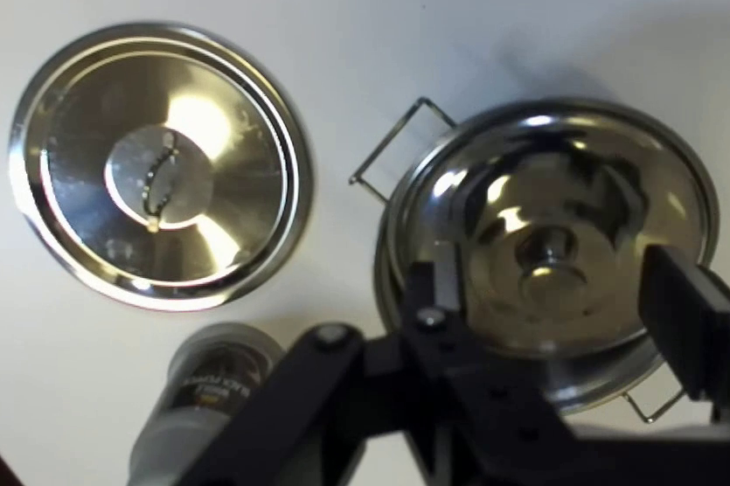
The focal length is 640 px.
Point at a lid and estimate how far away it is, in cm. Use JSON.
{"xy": [159, 155], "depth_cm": 21.3}
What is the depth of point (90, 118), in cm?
21.0
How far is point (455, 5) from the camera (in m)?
0.202
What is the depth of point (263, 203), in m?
0.219
